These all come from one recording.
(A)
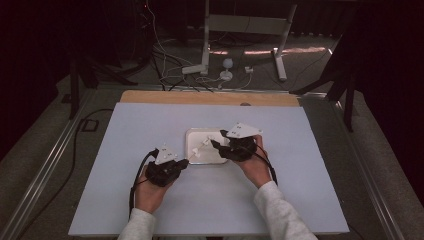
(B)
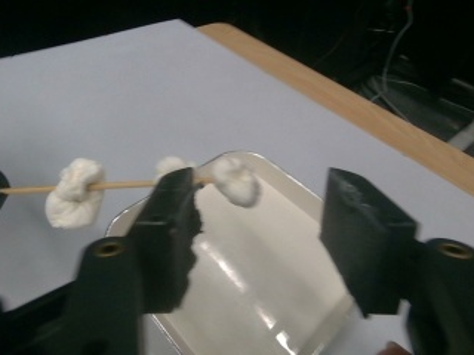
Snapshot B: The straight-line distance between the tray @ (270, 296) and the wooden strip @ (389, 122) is 12 inches.
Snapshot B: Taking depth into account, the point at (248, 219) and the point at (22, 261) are 6 inches apart.
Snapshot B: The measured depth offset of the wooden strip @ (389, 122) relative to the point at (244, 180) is 12 inches.
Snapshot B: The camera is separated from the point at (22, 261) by 8 inches.
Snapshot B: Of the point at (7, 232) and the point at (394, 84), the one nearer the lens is the point at (7, 232).
